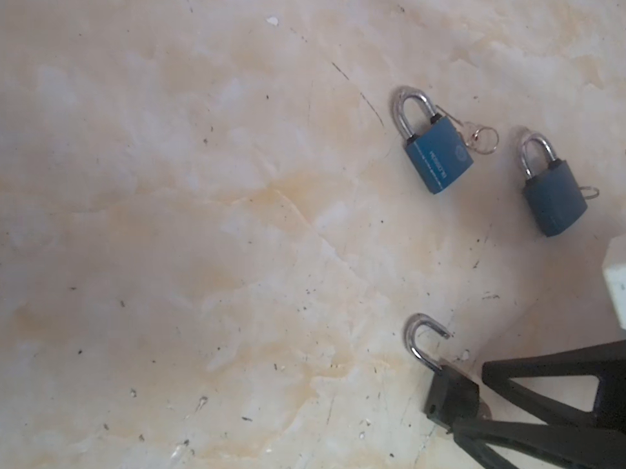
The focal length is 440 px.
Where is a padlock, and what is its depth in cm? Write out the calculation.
Location: (439, 157)
Opposite edges: (399, 87), (454, 179)
Size in pixels = √((454 - 399)² + (179 - 87)²) = 107 px
Physical size ≈ 6.6 cm
Depth = focal length · physical size / size in pixels = 440 · 6.6 / 107 = 27.1 cm
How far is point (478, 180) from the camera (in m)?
0.305
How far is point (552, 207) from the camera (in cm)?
31.2
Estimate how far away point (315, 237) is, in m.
0.245
